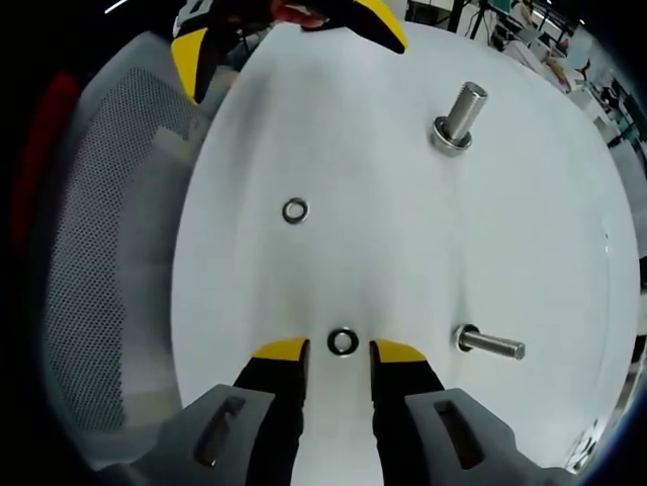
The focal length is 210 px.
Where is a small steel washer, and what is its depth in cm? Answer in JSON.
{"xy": [295, 201], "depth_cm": 14.9}
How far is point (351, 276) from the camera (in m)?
0.13
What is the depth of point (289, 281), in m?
0.14
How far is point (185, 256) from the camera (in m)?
0.15
